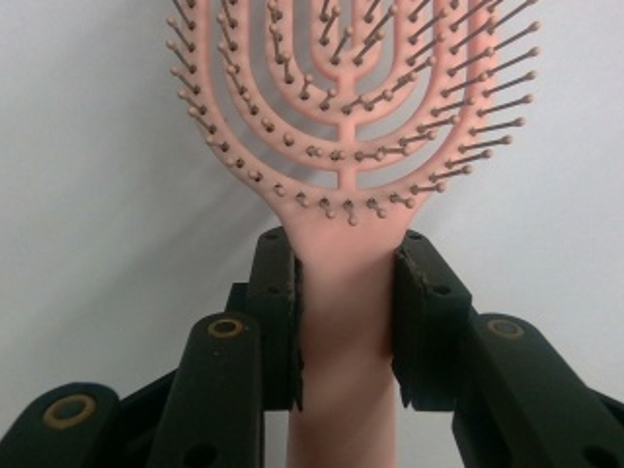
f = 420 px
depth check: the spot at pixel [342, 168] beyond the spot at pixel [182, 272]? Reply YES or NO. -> NO
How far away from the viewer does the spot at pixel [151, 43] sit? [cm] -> 14.2
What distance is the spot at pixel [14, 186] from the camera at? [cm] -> 13.8
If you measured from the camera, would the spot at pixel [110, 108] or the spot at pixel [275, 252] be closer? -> spot at pixel [275, 252]
